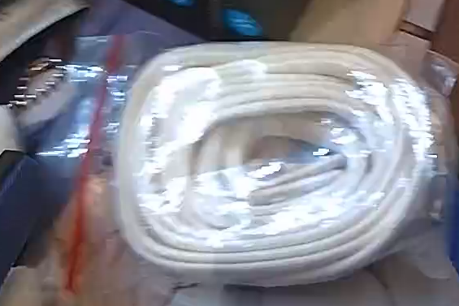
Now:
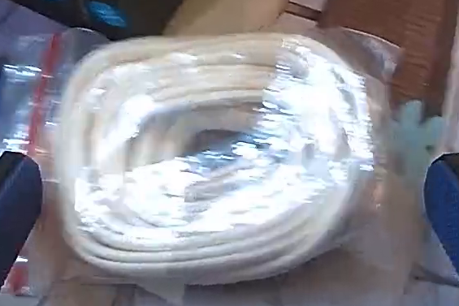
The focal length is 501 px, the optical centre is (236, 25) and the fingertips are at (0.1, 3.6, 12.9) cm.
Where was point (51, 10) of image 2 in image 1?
[173, 14]
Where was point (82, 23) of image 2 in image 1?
[208, 30]
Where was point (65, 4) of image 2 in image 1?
[192, 10]
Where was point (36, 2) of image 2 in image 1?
[156, 4]
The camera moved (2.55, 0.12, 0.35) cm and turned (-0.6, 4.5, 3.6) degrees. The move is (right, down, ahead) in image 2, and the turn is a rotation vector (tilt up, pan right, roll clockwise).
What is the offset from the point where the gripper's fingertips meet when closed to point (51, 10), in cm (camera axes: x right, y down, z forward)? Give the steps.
In image 1: (173, 14)
Lens distortion: too large to triangulate
Depth ≈ 14.7 cm
Right of the camera ≈ -5.7 cm
Down from the camera ≈ -0.5 cm
Offset = (right, down, depth) - fingertips = (-5.7, -0.5, 14.7) - (0.1, 3.6, 12.9) = (-5.8, -4.1, 1.8) cm
Is that point where the fingertips would close? no
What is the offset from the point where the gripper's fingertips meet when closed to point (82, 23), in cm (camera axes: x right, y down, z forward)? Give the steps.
In image 1: (208, 30)
Lens distortion: small
Without the rotation = (208, 30) rotated by (0.6, -4.5, -3.6) degrees = (169, 28)
Disparity in x = 169 - 82 = 87 px
Pixels from centre = 169 - 236 = -67 px
Depth = (focal length × move right - pixels from centre × move ahead) / disparity = (501 × 2.55 - (-67) × 0.35) / 87 = (1277.55 - (-23.45)) / 87 = 1301 / 87 = 15.0 cm
Right of the camera = (x - centre x) × depth / focal length = (82 - 236) × 15.0 / 501 = -4.6 cm
Down from the camera = (y - centre y) × depth / focal length = (23 - 25) × 15.0 / 501 = -0.1 cm
Offset = (right, down, depth) - fingertips = (-4.6, -0.1, 15.0) - (0.1, 3.6, 12.9) = (-4.7, -3.7, 2.1) cm
Is that point where the fingertips would close? no
